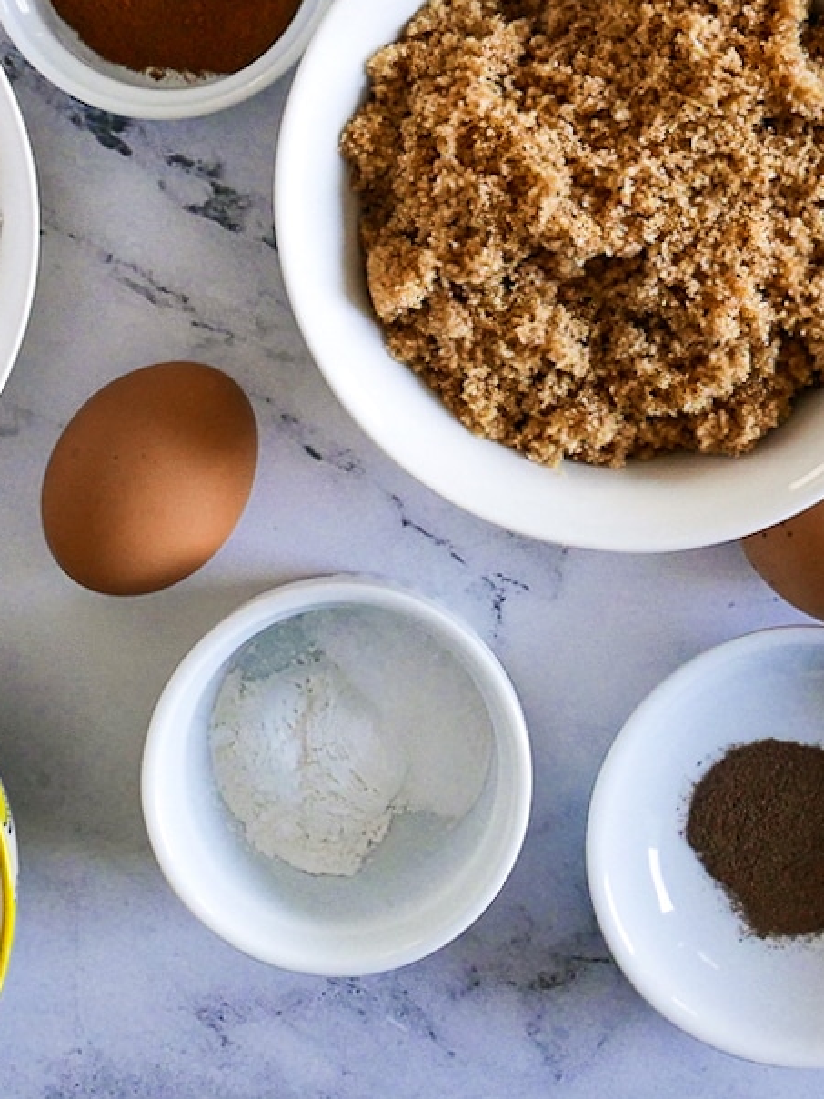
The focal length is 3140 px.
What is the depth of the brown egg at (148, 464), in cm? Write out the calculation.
Edge pixels: (152, 364), (151, 593)
True span ≈ 5.1 cm
Apparent span = √((152 − 151)² + (593 − 364)²) = 229 px
Distance = focal length × true span / apparent span = 3140 × 5.1 / 229 = 69.9 cm
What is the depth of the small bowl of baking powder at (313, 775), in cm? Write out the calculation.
Edge pixels: (335, 576), (335, 975)
True span ≈ 9.2 cm
Apparent span = 975 − 576 = 399 px
Distance = focal length × true span / apparent span = 3140 × 9.2 / 399 = 72.4 cm
